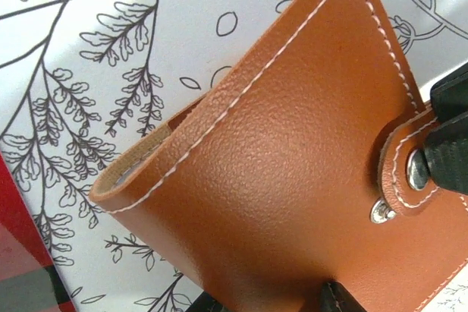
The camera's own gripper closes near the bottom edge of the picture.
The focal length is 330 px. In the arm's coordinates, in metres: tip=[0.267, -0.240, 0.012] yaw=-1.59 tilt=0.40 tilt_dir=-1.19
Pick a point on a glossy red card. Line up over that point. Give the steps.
Glossy red card: at (9, 301)
Going straight down, the gripper lands at: (277, 300)
Offset right in the picture ~ -0.065 m
Offset up in the picture ~ 0.012 m
Picture right, in the arm's axes = (cos(yaw), sin(yaw)) = (cos(-1.59), sin(-1.59)) = (-0.019, -1.000)
Picture up, in the arm's axes = (-sin(yaw), cos(yaw)) = (1.000, -0.019)
Move = offset right * picture right + offset up * picture up = -0.065 * (-0.019, -1.000) + 0.012 * (1.000, -0.019) = (0.013, 0.065) m
Target = tip + move = (0.267, -0.240) + (0.013, 0.065) = (0.280, -0.175) m
Distance to move = sqrt(0.013**2 + 0.065**2) = 0.066 m
Already lined up (within 0.02 m)? 0.066 >= 0.02, so no
